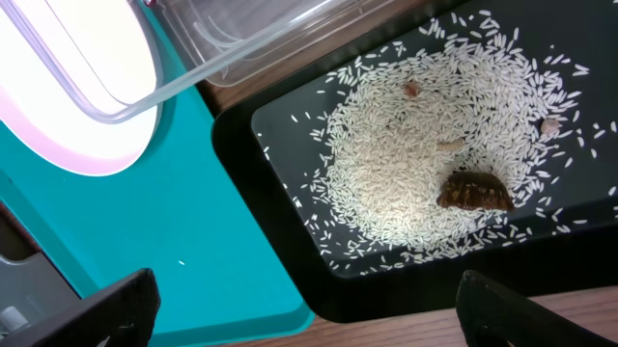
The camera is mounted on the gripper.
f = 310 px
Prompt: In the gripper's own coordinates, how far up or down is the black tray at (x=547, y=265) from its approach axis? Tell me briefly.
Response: The gripper should go 7.4 cm down.

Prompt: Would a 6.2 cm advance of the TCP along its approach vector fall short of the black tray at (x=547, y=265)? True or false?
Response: true

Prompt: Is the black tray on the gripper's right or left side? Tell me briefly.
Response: Hmm, right.

